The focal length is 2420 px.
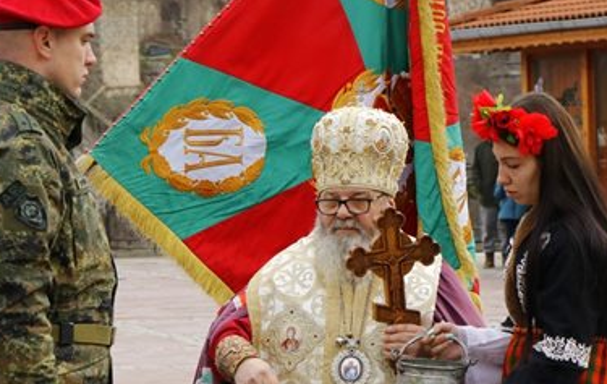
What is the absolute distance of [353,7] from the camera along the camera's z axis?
23.6ft

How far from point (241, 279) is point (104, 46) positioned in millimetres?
39557

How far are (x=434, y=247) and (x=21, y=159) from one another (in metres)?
1.25

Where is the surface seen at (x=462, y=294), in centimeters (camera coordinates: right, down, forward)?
(40, 26, 613)

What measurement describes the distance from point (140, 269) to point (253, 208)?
2082 cm

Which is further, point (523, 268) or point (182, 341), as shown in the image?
point (182, 341)

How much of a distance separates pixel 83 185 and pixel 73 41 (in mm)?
315

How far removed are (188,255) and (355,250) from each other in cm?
141

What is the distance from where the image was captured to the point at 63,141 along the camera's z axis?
5.16 metres

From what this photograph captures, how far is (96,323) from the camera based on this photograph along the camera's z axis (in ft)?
16.6

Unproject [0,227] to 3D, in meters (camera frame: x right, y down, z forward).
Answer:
(-0.61, 0.07, 4.89)

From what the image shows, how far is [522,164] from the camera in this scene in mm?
5647

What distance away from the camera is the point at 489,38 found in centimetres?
2692

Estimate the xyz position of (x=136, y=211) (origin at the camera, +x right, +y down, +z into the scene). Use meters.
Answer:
(-0.49, 0.06, 7.14)

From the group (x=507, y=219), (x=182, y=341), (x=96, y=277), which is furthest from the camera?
(x=507, y=219)

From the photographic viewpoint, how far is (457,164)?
6.93m

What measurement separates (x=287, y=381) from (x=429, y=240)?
516 millimetres

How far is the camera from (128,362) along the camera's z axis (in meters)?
15.6

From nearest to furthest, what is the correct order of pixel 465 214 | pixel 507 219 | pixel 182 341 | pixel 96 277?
1. pixel 96 277
2. pixel 465 214
3. pixel 182 341
4. pixel 507 219

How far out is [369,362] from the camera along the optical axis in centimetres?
593

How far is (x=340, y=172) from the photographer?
19.5 feet

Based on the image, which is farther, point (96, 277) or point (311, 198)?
point (311, 198)

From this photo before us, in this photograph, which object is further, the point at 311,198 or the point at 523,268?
the point at 311,198
